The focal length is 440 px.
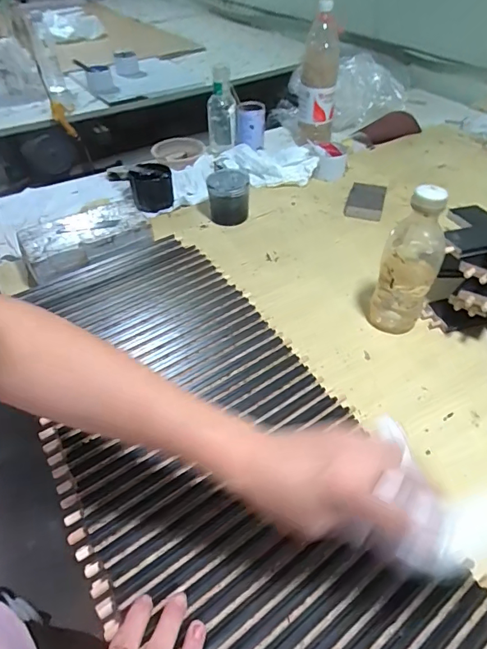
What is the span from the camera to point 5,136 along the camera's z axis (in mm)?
1262

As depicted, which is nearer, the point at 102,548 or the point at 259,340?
the point at 102,548

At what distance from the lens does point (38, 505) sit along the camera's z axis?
1461mm

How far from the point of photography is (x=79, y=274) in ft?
2.191

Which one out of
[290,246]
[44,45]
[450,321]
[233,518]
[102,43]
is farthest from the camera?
[102,43]

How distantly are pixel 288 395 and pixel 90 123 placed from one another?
118.0 cm

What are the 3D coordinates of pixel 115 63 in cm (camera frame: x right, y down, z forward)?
(-41.4, -84.7, 142.0)

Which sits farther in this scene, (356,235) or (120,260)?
(356,235)

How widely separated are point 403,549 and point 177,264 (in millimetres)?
507

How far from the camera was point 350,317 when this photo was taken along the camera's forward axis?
676mm

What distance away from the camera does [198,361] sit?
1.794 feet

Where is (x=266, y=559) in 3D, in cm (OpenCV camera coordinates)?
(2.0, 20.4, 38.1)

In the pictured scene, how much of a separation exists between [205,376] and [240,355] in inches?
2.22

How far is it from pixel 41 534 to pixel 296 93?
158.9cm

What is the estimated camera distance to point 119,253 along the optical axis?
71.3 centimetres

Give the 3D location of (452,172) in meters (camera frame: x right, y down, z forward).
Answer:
(0.477, -0.346, 0.999)

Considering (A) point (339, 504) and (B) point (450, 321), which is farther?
(B) point (450, 321)

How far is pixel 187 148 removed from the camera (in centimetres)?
108.0

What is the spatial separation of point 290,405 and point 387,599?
0.206m

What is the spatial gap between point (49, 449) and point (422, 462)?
1.361 feet

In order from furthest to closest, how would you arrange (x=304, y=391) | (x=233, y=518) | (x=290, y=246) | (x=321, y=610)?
(x=290, y=246), (x=304, y=391), (x=233, y=518), (x=321, y=610)

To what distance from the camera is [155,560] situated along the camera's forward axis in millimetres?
385

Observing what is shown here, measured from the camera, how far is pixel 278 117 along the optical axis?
1281 millimetres
